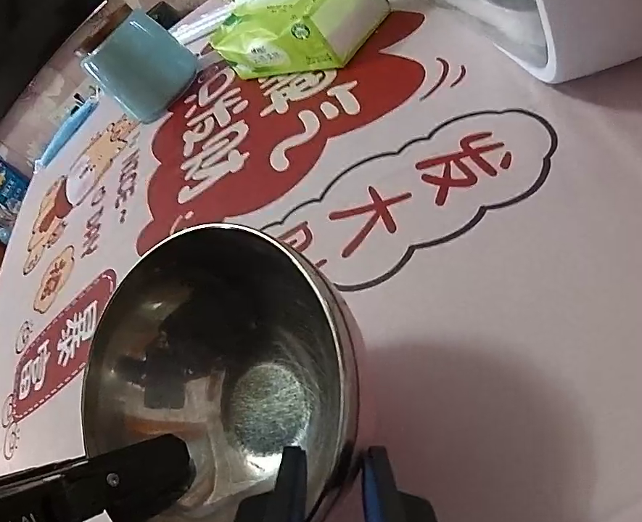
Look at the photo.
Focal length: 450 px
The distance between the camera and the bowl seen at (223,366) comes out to 17.3 centimetres.
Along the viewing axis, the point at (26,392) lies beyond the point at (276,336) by 21.2 centimetres.
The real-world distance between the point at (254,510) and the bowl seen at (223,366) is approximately 9.0 centimetres.
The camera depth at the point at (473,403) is 16.4 centimetres.
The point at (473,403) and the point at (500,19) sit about 21.6 centimetres from each other.
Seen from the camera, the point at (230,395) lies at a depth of 17.2 centimetres.
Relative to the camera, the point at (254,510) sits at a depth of 8.7 centimetres.
